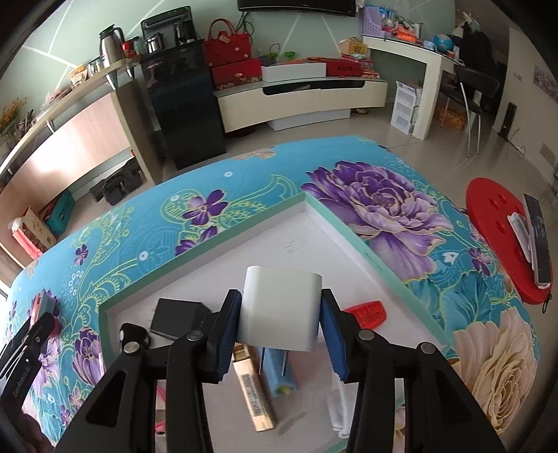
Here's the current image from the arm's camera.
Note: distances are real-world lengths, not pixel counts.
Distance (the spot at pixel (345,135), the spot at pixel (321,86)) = 0.37 m
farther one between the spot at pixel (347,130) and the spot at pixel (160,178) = the spot at pixel (347,130)
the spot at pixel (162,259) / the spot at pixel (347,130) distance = 1.47 m
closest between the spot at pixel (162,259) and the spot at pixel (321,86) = the spot at pixel (162,259)
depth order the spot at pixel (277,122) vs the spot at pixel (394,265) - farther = the spot at pixel (277,122)
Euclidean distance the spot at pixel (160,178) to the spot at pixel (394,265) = 1.17 m
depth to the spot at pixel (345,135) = 1.31 m
